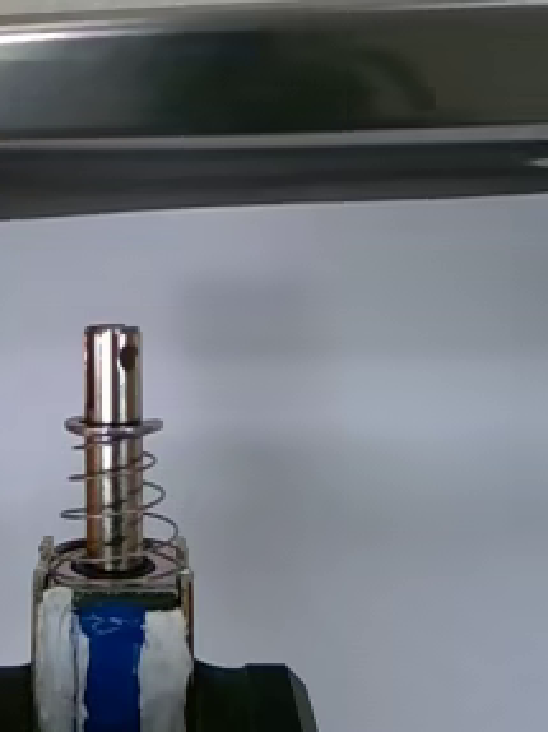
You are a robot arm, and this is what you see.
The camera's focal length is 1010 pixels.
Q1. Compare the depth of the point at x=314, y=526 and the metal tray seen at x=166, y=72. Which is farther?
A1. The point at x=314, y=526 sits farther back.

